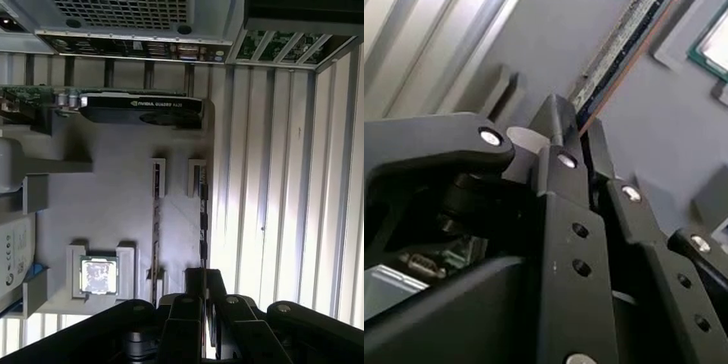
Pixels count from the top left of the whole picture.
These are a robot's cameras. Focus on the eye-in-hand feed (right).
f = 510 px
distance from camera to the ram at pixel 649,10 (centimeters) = 14
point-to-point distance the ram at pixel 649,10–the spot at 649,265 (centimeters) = 7
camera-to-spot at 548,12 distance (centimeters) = 26
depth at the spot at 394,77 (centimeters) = 29
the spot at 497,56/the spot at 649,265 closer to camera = spot at 649,265
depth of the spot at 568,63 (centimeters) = 28
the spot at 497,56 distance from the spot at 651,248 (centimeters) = 20
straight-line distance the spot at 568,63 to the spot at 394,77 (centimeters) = 10
